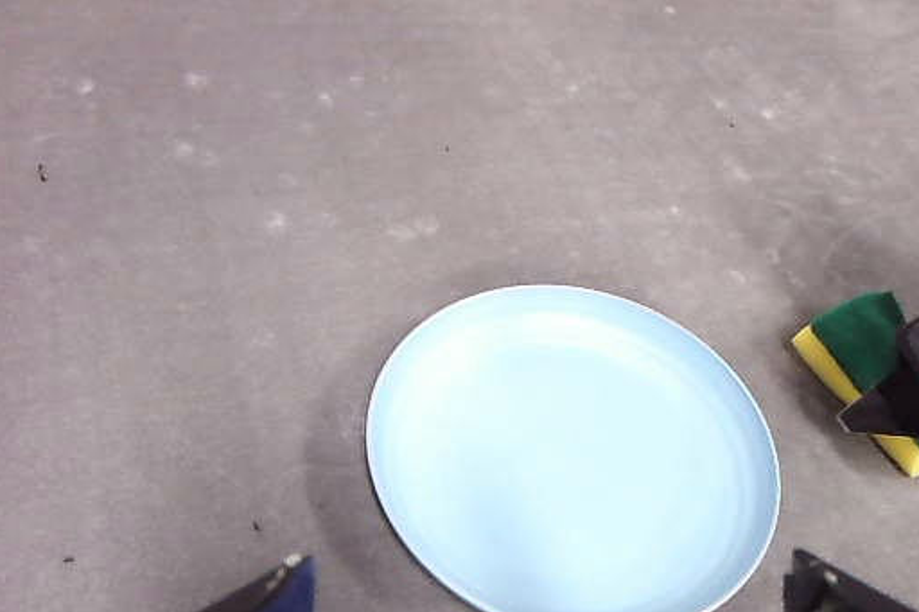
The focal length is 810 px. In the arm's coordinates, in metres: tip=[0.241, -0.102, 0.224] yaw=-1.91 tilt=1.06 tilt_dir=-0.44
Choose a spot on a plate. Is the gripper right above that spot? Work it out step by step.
Plate: at (573, 454)
Spot straight below the gripper: below the picture
Gap right in the picture ≈ 0.048 m
Gap up in the picture ≈ 0.183 m
Picture right, in the arm's axes = (cos(yaw), sin(yaw)) = (cos(-1.91), sin(-1.91)) = (-0.333, -0.943)
Picture up, in the arm's axes = (-sin(yaw), cos(yaw)) = (0.943, -0.333)
Move = gap right × picture right + gap up × picture up = 0.048 × (-0.333, -0.943) + 0.183 × (0.943, -0.333) = (0.157, -0.106) m
Goal = tip + move = (0.241, -0.102) + (0.157, -0.106) = (0.398, -0.208) m
Distance to move = √(0.157² + (-0.106)²) = 0.189 m
Lined up (within 0.02 m)? 0.189 ≥ 0.02, so no
